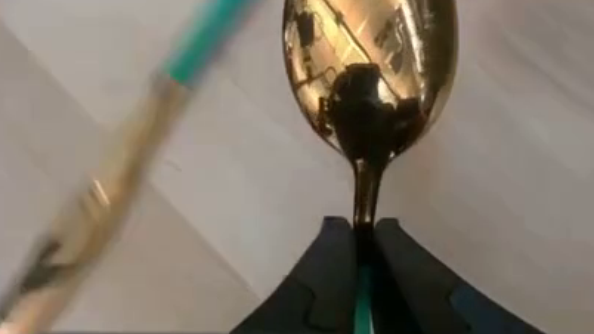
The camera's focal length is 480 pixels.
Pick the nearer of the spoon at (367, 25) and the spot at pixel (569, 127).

the spoon at (367, 25)

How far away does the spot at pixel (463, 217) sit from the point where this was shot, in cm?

14.7 centimeters

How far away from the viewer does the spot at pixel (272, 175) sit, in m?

0.166 meters

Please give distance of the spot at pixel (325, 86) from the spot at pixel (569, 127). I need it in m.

0.089 meters

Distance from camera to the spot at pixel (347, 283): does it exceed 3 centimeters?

yes

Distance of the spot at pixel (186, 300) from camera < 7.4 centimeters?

no

